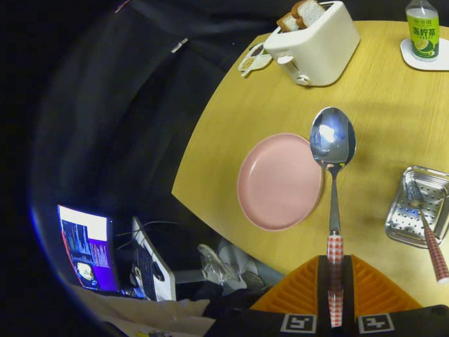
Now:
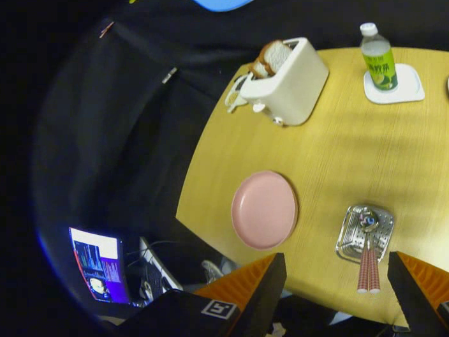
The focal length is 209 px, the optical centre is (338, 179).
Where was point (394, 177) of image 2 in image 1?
[442, 146]
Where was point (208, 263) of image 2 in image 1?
[205, 247]
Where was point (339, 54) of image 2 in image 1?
[370, 24]
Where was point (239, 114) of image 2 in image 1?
[254, 78]
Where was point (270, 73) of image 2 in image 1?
[302, 27]
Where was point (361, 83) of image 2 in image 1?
[398, 50]
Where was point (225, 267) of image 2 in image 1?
[223, 251]
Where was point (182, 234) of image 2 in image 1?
[177, 213]
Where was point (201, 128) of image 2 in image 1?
[207, 101]
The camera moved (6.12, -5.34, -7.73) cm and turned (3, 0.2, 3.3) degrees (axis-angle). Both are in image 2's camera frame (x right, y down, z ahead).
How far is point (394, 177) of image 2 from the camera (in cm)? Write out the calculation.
Same point in image 1: (442, 146)
Lens distortion: too large to triangulate
Depth by eye ≈ 40.3 cm
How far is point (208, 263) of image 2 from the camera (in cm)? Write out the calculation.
Same point in image 1: (205, 247)
Lens distortion: too large to triangulate
Depth by eye ≈ 98.3 cm
